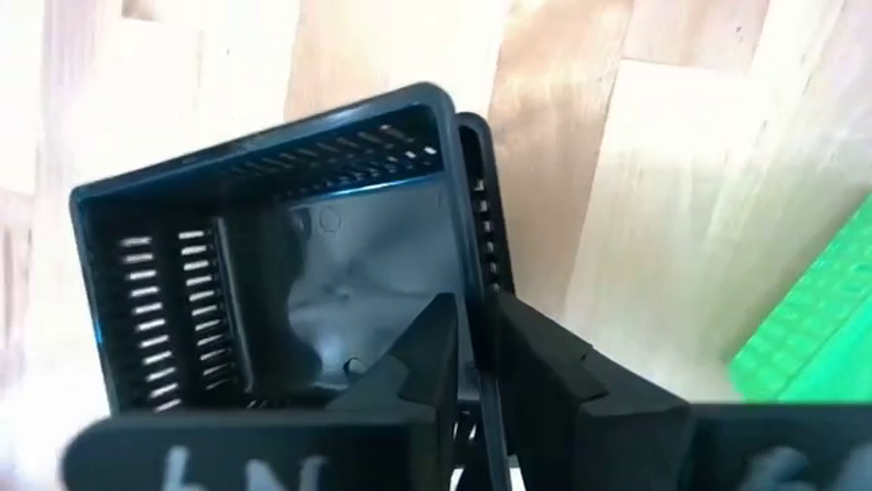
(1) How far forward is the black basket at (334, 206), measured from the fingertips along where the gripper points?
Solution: About 7.1 centimetres
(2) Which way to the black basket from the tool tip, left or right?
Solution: Left
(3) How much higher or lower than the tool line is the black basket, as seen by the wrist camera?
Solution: Up by 0.9 centimetres
